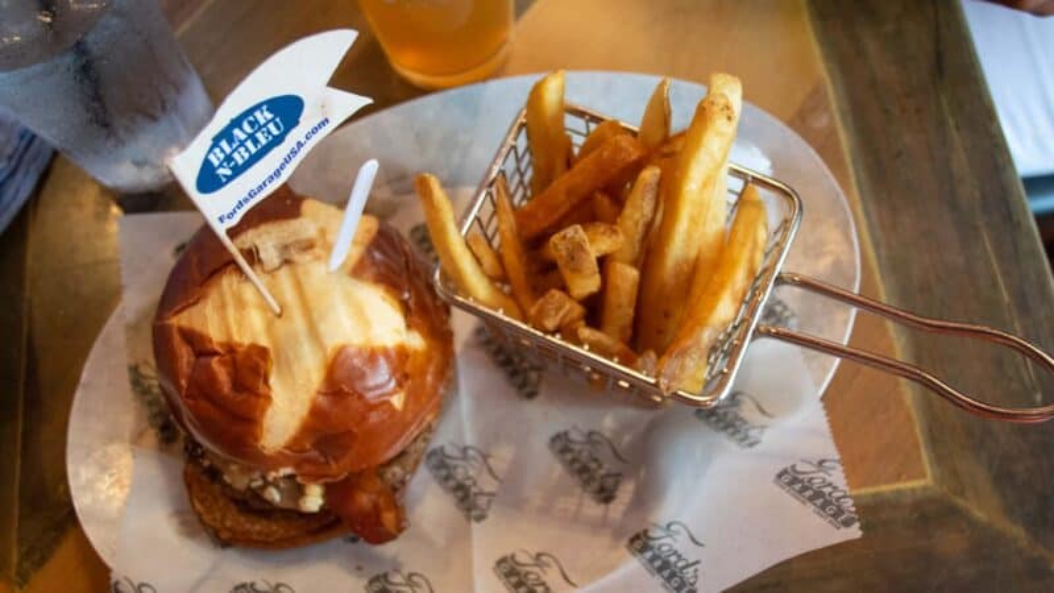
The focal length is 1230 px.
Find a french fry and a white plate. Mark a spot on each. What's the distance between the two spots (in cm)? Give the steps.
French fry: pixel (685, 219), depth: about 39.0 cm
White plate: pixel (461, 158), depth: about 51.4 cm
Difference in the image plane: about 8.4 cm
Depth difference = 51.4 - 39.0 = 12.4 cm
Distance = sqrt(difference in the image plane^2 + depth difference^2) = sqrt(8.4^2 + 12.4^2) = 15.0 cm
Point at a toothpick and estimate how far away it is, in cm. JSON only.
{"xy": [353, 212], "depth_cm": 39.2}
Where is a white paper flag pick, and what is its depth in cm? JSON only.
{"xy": [266, 132], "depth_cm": 36.6}
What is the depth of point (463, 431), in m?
0.466
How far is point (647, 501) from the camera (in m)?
0.437
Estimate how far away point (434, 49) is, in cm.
51.7
